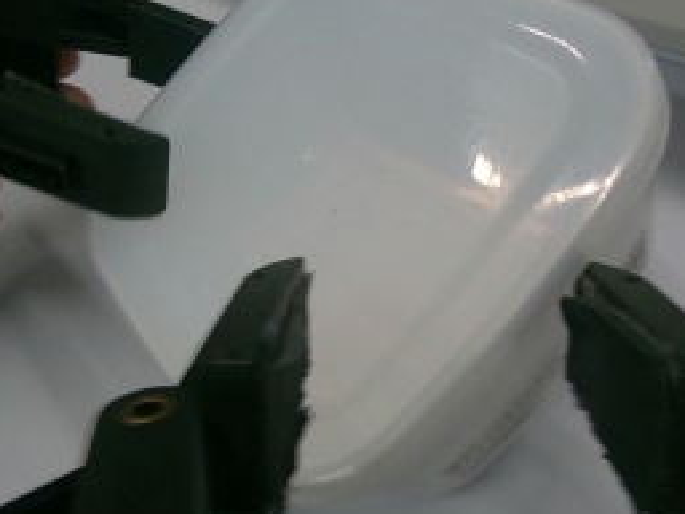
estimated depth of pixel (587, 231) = 8.8 cm
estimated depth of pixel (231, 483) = 6.6 cm
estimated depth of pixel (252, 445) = 6.6 cm
